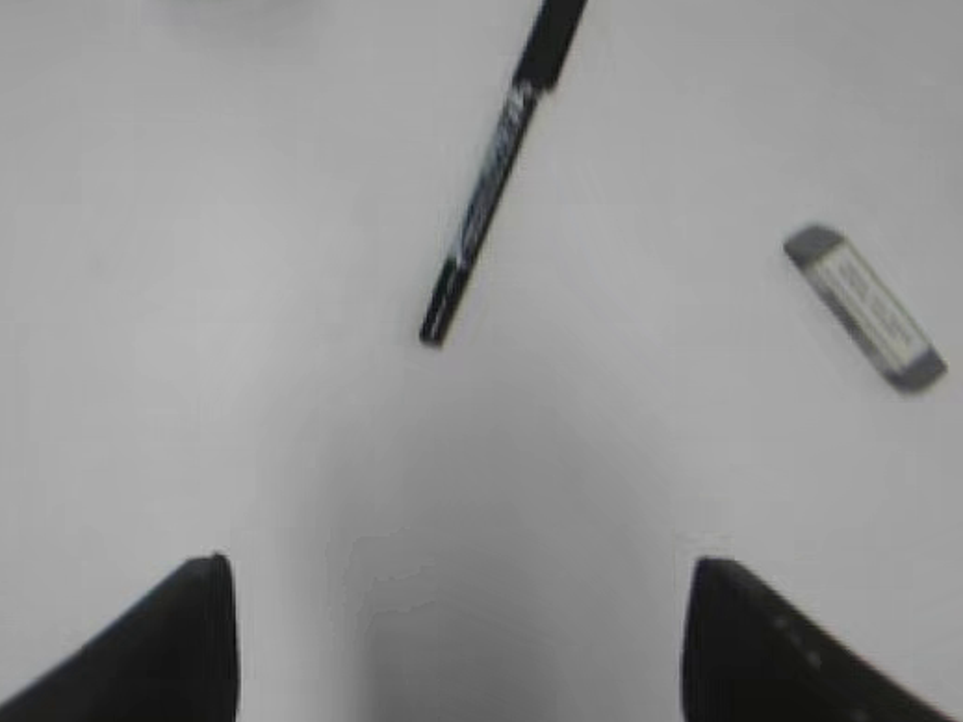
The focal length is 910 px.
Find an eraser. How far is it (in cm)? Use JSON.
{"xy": [865, 305], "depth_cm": 29.6}
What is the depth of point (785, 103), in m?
0.311
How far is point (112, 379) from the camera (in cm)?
28.7
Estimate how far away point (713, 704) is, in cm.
10.8
